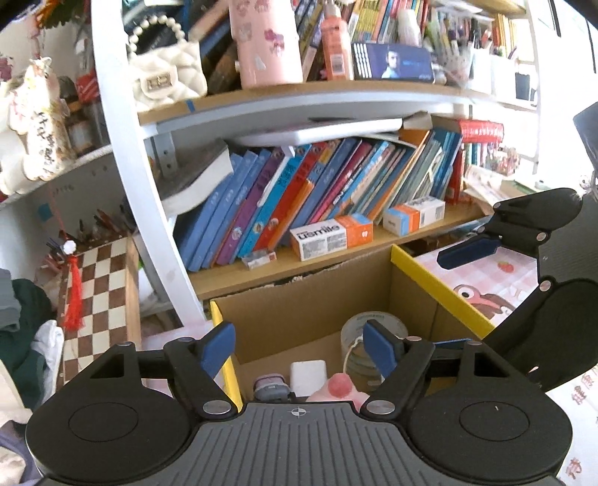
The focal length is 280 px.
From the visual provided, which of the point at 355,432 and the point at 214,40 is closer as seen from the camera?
the point at 355,432

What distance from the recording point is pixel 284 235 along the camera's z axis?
1.657ft

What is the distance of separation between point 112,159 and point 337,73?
517mm

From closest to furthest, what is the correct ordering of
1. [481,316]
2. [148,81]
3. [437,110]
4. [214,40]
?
[481,316] < [148,81] < [214,40] < [437,110]

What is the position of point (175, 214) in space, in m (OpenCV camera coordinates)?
(-0.185, -0.065, 0.385)

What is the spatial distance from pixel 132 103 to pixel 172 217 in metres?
0.183

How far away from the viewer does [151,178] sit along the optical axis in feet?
1.046

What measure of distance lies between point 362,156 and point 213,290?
0.352 m

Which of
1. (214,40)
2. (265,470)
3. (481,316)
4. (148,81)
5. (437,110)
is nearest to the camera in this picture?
(265,470)

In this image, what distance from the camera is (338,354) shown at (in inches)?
13.84

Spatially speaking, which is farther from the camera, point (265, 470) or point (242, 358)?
point (242, 358)

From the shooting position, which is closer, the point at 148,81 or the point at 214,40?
the point at 148,81

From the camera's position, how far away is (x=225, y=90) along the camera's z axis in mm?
352

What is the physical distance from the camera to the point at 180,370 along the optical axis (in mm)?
74

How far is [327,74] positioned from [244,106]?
14.8 cm

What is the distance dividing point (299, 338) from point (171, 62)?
405 mm

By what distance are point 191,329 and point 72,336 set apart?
19.9 cm

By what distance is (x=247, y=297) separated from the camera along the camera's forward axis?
30.4cm

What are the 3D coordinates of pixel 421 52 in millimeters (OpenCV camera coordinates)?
(215, -363, 357)

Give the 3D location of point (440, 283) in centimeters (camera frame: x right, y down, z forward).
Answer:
(15.0, 2.8, 27.0)

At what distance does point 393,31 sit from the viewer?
1.218 feet

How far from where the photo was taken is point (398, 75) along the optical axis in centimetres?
37.0

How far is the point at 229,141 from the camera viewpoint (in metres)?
0.470
